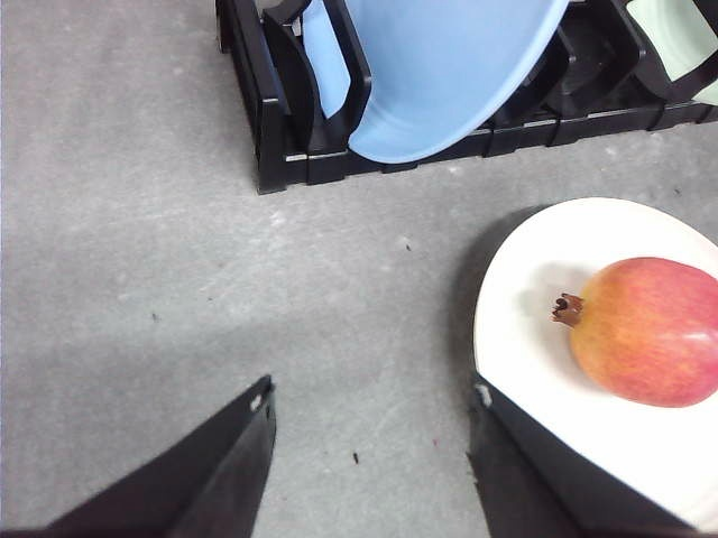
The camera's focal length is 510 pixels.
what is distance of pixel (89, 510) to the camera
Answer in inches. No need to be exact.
3
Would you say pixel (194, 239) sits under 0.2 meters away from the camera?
no
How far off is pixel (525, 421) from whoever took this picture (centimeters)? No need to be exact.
10
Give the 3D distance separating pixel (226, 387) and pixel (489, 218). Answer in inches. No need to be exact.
8
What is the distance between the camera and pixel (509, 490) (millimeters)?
94
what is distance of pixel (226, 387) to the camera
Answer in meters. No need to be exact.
0.26
